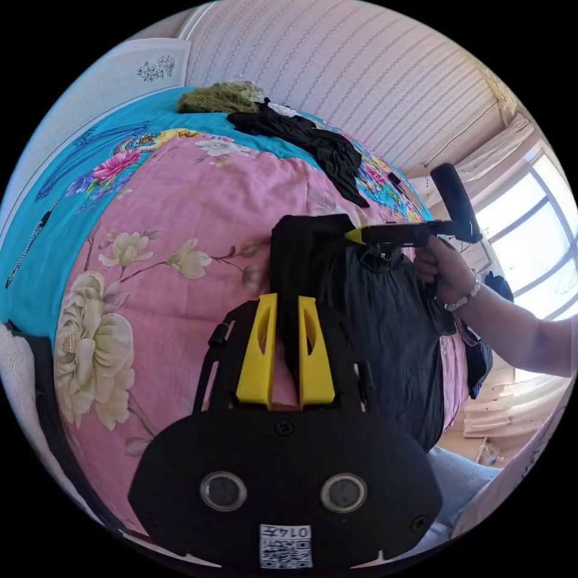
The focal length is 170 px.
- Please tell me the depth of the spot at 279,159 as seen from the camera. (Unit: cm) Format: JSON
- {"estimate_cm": 35.0}
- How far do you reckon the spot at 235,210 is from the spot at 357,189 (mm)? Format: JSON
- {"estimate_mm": 399}
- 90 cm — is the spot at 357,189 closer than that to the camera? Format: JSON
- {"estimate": true}
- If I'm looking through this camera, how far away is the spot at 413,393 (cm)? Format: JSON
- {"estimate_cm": 26.1}
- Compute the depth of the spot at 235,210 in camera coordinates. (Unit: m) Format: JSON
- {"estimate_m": 0.226}
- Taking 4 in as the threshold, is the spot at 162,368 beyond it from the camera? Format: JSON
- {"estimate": true}
